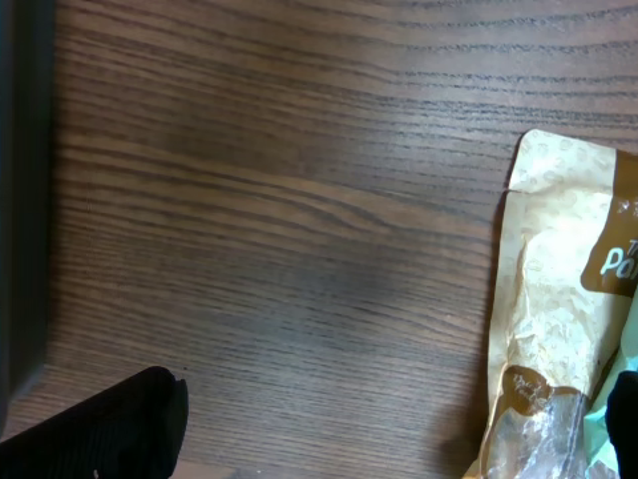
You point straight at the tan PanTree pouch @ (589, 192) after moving nine centimetres to the right and one centimetre up.
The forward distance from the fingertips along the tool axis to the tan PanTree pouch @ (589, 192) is eleven centimetres.
